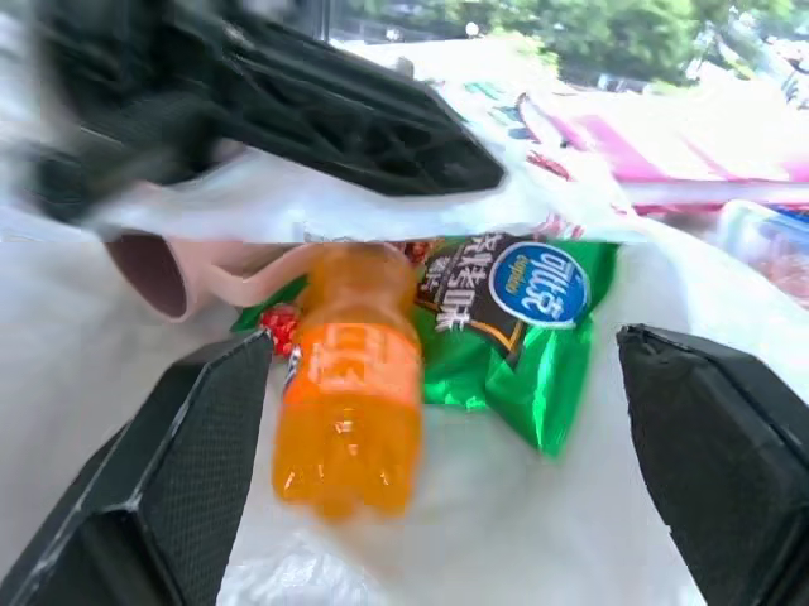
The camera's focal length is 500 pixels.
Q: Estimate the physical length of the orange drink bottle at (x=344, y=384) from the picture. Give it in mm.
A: 113 millimeters
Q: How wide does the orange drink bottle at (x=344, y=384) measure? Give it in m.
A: 0.048 meters
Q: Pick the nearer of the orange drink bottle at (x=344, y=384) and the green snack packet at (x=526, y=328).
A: The orange drink bottle
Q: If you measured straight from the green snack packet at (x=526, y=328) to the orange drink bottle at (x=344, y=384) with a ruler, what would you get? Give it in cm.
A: 7.7 centimeters
